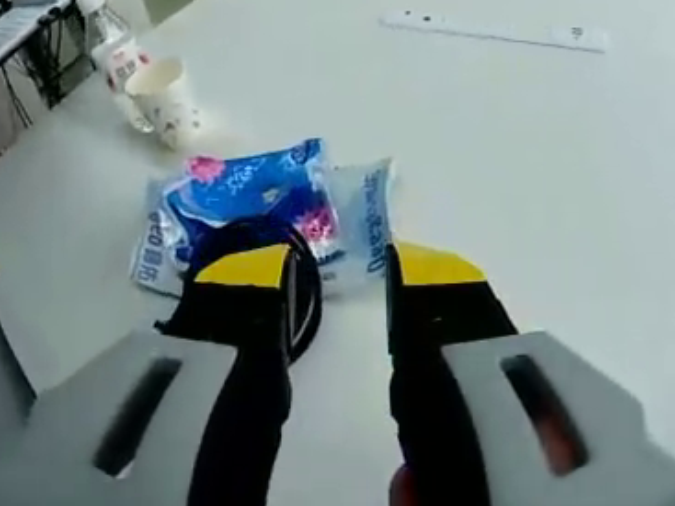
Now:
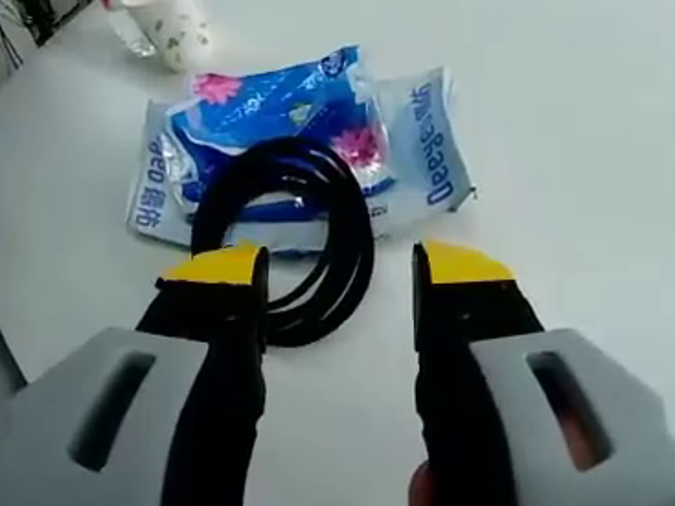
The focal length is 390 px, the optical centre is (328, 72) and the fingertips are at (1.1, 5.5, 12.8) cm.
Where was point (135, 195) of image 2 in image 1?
[137, 255]
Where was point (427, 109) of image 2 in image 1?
[374, 194]
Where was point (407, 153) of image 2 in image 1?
[354, 230]
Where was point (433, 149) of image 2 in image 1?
[374, 229]
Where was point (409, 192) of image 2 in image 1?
[354, 261]
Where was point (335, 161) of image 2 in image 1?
[295, 236]
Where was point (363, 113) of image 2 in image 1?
[319, 198]
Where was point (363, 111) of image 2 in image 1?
[319, 197]
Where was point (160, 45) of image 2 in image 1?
[159, 127]
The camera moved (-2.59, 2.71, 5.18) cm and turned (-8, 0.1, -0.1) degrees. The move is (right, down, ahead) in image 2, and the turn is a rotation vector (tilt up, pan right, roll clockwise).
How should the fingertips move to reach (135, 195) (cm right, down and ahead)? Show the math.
In image 1: (137, 255)
Lens distortion: too large to triangulate
Depth: about 21.8 cm
Right of the camera: about -12.4 cm
Down from the camera: about 7.9 cm
Offset = (right, down, depth) - fingertips = (-12.4, 7.9, 21.8) - (1.1, 5.5, 12.8) = (-13.5, 2.4, 9.0) cm
Between the fingers? no
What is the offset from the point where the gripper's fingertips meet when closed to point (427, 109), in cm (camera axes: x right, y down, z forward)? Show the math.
In image 1: (374, 194)
Lens distortion: small
Without the rotation = (374, 194) rotated by (8, -0.1, 0.1) degrees = (372, 136)
Parallax in x = 372 - 427 = -55 px
Pixels from centre = 372 - 328 = 44 px
Depth = (focal length * move right - pixels from centre * move ahead) / parallax = (390 * (-2.59) - 44 * 5.18) / (-55) = (-1010.1 - 227.92) / (-55) = -1238.02 / (-55) = 22.5 cm
Right of the camera: about 5.9 cm
Down from the camera: about 2.2 cm
Offset = (right, down, depth) - fingertips = (5.9, 2.2, 22.5) - (1.1, 5.5, 12.8) = (4.8, -3.3, 9.7) cm
Between the fingers? no
